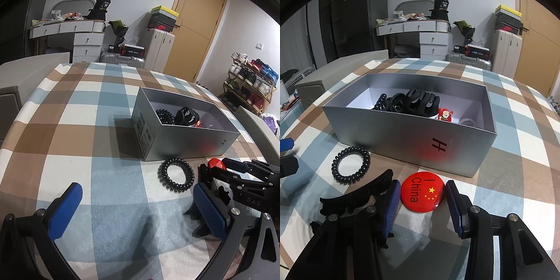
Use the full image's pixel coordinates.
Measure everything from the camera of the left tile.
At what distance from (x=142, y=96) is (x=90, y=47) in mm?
1542

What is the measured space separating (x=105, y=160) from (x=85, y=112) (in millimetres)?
110

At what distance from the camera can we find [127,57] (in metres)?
1.178

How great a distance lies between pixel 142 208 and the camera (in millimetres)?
132

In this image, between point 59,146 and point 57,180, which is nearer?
point 57,180

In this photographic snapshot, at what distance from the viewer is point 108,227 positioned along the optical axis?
10.7cm

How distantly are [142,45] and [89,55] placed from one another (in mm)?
735

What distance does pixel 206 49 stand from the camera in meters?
1.767

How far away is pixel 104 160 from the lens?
163mm

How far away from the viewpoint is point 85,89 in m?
0.283

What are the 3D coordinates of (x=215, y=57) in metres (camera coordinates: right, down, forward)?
(1.341, -1.498, 1.730)

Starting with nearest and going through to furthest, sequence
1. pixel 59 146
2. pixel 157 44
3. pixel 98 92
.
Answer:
1. pixel 59 146
2. pixel 98 92
3. pixel 157 44

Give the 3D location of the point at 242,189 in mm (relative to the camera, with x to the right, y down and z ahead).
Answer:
(123, 58, 115)

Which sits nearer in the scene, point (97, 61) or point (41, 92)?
point (41, 92)

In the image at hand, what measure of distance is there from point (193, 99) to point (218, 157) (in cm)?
12.5

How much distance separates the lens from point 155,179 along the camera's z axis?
163 mm

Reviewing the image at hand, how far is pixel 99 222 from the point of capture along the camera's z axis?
109 millimetres
